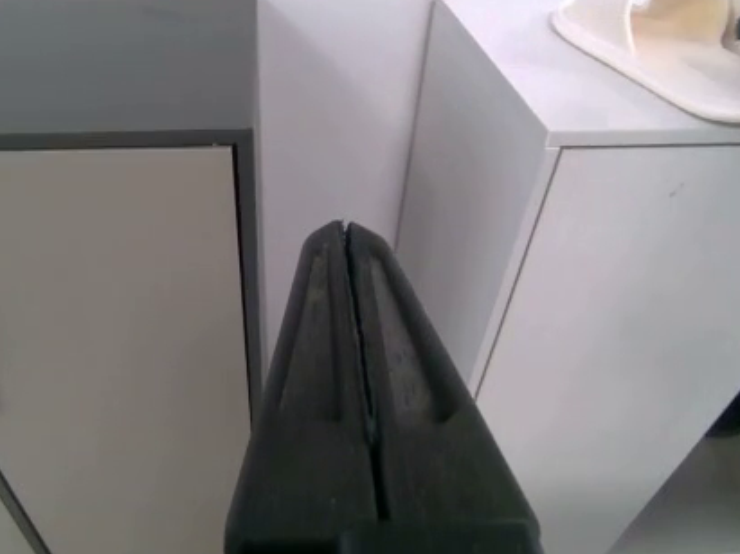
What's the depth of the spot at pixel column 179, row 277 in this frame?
The depth is 35.8 centimeters.

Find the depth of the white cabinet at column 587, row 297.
That's 41.7 centimeters.

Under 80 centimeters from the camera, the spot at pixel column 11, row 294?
Yes.

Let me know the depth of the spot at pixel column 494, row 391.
Somewhere near 47.7 centimeters.

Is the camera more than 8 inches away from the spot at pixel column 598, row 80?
Yes.

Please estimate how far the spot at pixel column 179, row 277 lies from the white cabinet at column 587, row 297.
Roughly 27.1 centimeters in a straight line.

